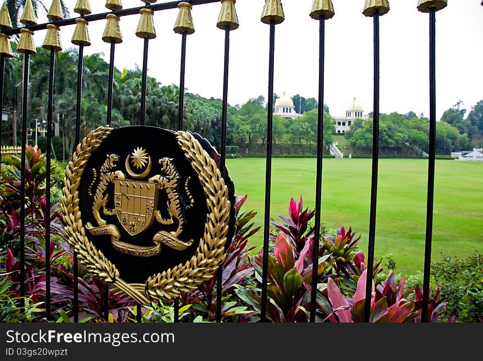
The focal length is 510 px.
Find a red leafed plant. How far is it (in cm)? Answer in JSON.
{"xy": [378, 303], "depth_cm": 209.3}
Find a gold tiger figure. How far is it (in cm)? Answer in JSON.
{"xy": [103, 187], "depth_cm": 220.6}
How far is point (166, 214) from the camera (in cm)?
207.4
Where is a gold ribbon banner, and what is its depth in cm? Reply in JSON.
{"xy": [123, 244], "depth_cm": 216.8}
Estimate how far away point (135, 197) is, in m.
2.11
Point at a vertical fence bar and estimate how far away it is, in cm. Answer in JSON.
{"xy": [430, 164], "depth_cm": 182.1}
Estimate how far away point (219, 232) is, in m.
2.00
